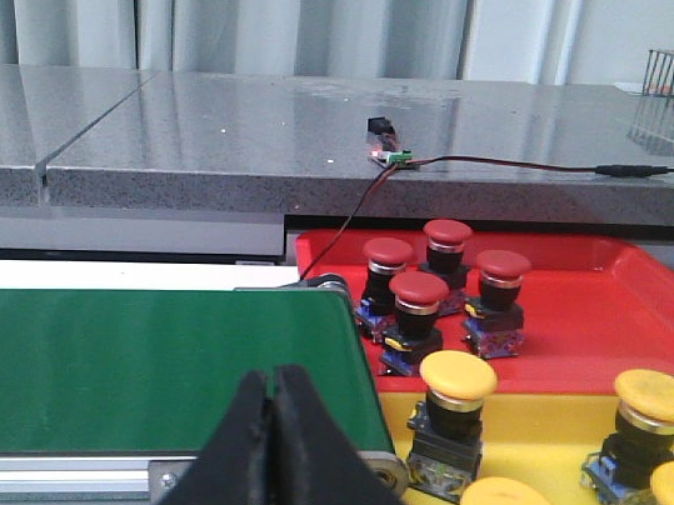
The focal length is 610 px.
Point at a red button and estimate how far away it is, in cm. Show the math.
Location: (414, 286)
Opposite edges: (390, 288), (447, 288)
Size in pixels = 447 - 390 = 57 px
Real size ≈ 3.6 cm
Distance = focal length × real size / size in pixels = 610 × 3.6 / 57 = 38.5 cm
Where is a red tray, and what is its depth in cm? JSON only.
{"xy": [597, 296], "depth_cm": 55.8}
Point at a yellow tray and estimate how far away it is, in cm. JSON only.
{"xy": [539, 438], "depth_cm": 38.1}
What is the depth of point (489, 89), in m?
1.060
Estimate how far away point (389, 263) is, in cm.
45.0
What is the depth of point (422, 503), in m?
0.339
